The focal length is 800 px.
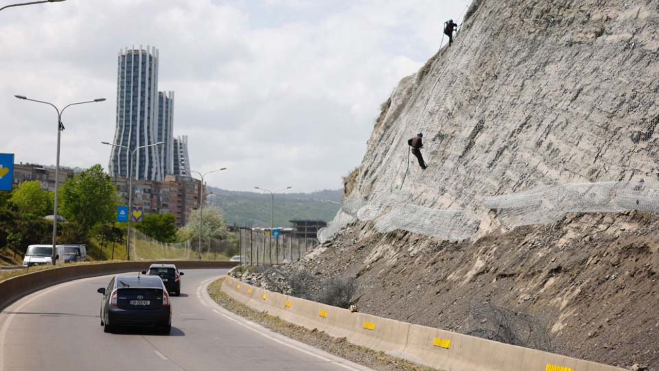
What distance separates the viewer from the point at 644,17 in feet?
84.2

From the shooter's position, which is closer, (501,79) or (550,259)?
(550,259)

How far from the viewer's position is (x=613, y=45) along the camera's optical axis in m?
26.1

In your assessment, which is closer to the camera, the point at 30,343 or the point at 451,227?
the point at 30,343

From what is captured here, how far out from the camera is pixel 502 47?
33031 millimetres

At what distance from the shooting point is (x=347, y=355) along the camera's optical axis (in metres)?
16.3

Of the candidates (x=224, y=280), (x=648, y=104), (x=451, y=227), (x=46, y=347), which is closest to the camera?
(x=46, y=347)

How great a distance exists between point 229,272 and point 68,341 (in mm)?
29428

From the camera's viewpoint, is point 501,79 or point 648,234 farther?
point 501,79

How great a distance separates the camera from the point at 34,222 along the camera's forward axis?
75.1 m

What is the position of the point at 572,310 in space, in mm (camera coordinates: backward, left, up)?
(-17547, -5338, -2751)

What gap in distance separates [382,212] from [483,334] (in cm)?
2052

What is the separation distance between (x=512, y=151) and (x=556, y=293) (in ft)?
30.5

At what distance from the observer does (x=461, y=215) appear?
2770cm

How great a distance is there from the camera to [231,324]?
23000 mm

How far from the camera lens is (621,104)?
923 inches

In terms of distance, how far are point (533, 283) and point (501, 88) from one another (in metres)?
12.8

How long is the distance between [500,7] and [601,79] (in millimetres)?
12201

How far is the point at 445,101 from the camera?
35.7 metres

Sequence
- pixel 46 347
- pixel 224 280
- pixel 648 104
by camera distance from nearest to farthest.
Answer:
pixel 46 347 → pixel 648 104 → pixel 224 280

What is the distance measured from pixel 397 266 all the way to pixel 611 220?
33.8 feet

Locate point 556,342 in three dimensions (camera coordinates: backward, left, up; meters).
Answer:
(-16.41, -4.66, -3.23)

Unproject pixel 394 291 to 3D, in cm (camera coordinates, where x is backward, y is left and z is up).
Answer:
(-2677, -218, -354)
